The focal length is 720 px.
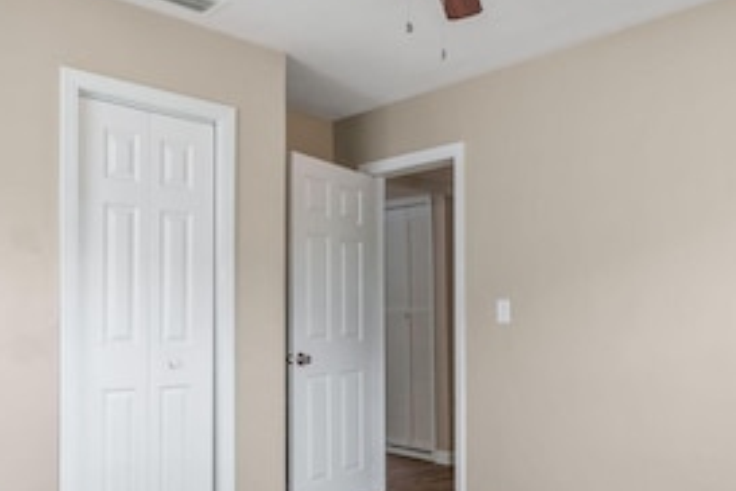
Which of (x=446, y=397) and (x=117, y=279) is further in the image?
(x=446, y=397)

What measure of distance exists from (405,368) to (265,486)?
2.60m

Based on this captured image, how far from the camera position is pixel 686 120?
3149mm

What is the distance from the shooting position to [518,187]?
3842 mm

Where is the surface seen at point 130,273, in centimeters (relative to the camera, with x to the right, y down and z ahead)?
(-106, 15, 341)

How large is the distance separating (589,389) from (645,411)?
319 millimetres

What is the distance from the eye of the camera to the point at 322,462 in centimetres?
418

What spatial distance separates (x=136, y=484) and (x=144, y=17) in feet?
7.00

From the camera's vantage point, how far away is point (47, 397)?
3.06m

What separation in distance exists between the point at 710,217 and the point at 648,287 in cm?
42

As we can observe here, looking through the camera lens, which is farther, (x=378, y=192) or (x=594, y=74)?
(x=378, y=192)

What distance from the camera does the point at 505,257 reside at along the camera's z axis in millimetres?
3869

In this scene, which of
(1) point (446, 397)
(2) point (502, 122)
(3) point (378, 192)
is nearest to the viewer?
(2) point (502, 122)

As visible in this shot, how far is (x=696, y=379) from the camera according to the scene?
299cm

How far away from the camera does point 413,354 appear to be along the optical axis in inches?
239

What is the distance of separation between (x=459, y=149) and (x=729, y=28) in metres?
1.57

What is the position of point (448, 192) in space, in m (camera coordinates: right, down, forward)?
(0.70, -0.41, 5.92)

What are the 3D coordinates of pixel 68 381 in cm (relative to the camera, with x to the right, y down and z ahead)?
(-124, 59, 312)

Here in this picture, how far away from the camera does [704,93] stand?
309 cm

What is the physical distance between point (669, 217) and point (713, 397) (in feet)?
2.72

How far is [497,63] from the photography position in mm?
3947

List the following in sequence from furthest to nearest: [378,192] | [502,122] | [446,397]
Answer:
[446,397] → [378,192] → [502,122]

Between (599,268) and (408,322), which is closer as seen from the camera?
(599,268)
